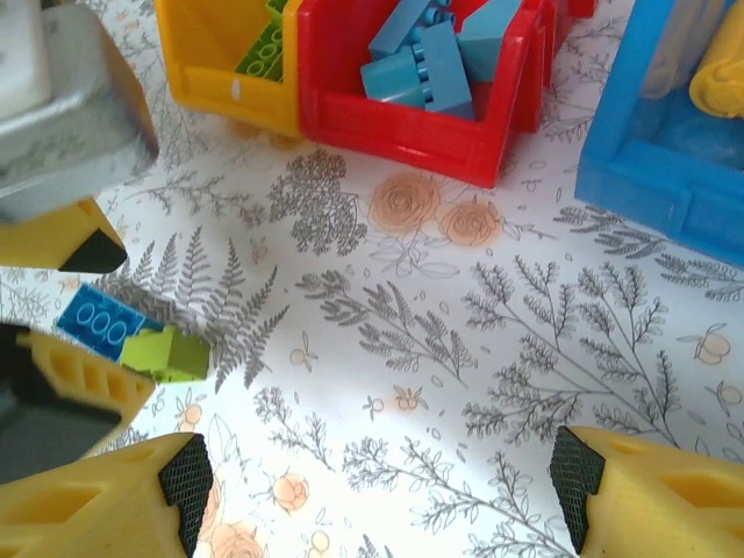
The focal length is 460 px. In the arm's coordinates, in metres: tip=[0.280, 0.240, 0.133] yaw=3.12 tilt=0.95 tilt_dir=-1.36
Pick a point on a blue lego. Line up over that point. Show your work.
Blue lego: pixel (99, 320)
Where the gripper would land: (461, 480)
Gap right in the image ≈ -0.202 m
Gap up in the image ≈ 0.092 m
Image right, in the arm's axes = (cos(yaw), sin(yaw)) = (cos(3.12), sin(3.12)) = (-1.000, 0.022)
Image up, in the arm's axes = (-sin(yaw), cos(yaw)) = (-0.022, -1.000)
Move = gap right · image right + gap up · image up = -0.202 · (-1.000, 0.022) + 0.092 · (-0.022, -1.000) = (0.200, -0.096) m
Target = tip + move = (0.280, 0.240) + (0.200, -0.096) = (0.480, 0.144) m
Length of the move = √(0.200² + (-0.096)²) = 0.222 m
Already lined up (within 0.02 m)? 0.222 ≥ 0.02, so no
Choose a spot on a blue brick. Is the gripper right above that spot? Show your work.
Blue brick: pixel (484, 28)
Where the gripper would land: (461, 480)
Gap right in the image ≈ 0.041 m
Gap up in the image ≈ 0.224 m
Image right, in the arm's axes = (cos(yaw), sin(yaw)) = (cos(3.12), sin(3.12)) = (-1.000, 0.022)
Image up, in the arm's axes = (-sin(yaw), cos(yaw)) = (-0.022, -1.000)
Move = gap right · image right + gap up · image up = 0.041 · (-1.000, 0.022) + 0.224 · (-0.022, -1.000) = (-0.046, -0.223) m
Target = tip + move = (0.280, 0.240) + (-0.046, -0.223) = (0.234, 0.017) m
Length of the move = √((-0.046)² + (-0.223)²) = 0.228 m
Lined up (within 0.02 m)? 0.228 ≥ 0.02, so no
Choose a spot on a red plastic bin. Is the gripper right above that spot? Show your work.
Red plastic bin: pixel (443, 144)
Where the gripper would land: (461, 480)
Gap right in the image ≈ 0.012 m (measured in the arm's xy plane; from this camera angle, the point appears left of the landing spot)
Gap up in the image ≈ 0.147 m
Image right, in the arm's axes = (cos(yaw), sin(yaw)) = (cos(3.12), sin(3.12)) = (-1.000, 0.022)
Image up, in the arm's axes = (-sin(yaw), cos(yaw)) = (-0.022, -1.000)
Move = gap right · image right + gap up · image up = 0.012 · (-1.000, 0.022) + 0.147 · (-0.022, -1.000) = (-0.015, -0.147) m
Target = tip + move = (0.280, 0.240) + (-0.015, -0.147) = (0.265, 0.093) m
Length of the move = √((-0.015)² + (-0.147)²) = 0.148 m
Lined up (within 0.02 m)? 0.148 ≥ 0.02, so no
